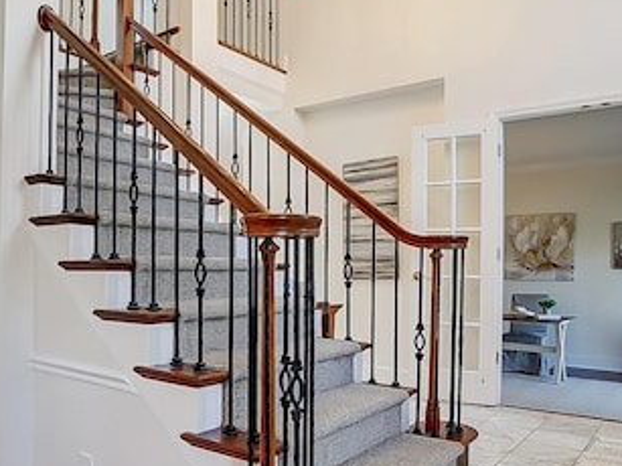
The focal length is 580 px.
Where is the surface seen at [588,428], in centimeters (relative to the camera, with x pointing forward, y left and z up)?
(385, -175, -126)

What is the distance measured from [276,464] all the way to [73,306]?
112cm

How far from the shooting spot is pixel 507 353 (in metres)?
6.77

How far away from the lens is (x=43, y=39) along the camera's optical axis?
8.95 feet

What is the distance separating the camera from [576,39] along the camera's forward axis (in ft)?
14.2

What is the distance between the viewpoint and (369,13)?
5.19 meters

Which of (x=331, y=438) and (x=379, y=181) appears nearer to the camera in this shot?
(x=331, y=438)

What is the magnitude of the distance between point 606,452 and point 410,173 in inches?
101

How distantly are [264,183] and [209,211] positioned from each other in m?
1.64

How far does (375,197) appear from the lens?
524 centimetres

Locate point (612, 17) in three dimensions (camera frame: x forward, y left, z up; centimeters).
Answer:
(425, -197, 141)

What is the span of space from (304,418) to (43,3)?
226cm

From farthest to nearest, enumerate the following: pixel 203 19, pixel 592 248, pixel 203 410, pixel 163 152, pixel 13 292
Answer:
pixel 592 248
pixel 203 19
pixel 163 152
pixel 13 292
pixel 203 410

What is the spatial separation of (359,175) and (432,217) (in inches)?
34.4

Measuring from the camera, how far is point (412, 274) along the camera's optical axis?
4906mm

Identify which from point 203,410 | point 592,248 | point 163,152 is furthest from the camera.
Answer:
point 592,248

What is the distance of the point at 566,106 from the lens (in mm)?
4337

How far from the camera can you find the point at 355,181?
17.6 feet

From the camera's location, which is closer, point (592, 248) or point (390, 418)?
point (390, 418)

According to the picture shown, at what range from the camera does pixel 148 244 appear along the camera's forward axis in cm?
270

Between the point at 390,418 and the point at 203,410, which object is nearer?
the point at 203,410

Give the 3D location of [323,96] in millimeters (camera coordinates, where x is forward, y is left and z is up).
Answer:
(5379, -79, 1209)

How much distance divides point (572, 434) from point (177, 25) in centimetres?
409
